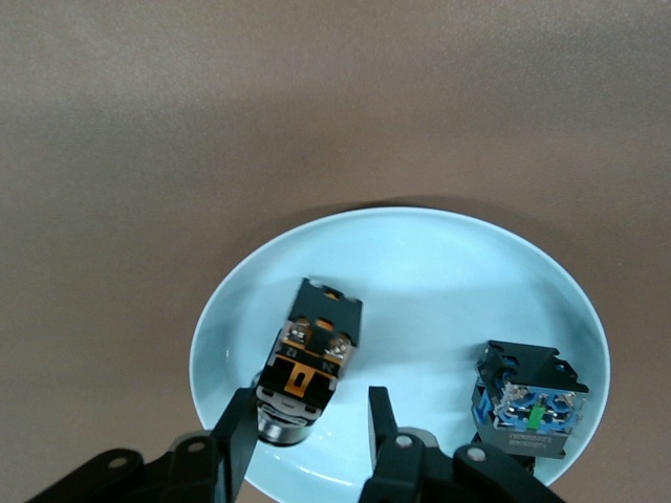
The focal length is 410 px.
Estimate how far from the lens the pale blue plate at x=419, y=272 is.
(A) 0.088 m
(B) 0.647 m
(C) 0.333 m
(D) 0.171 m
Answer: D
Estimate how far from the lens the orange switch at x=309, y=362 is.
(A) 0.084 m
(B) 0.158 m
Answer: B
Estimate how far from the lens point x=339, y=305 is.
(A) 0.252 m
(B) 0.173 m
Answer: B
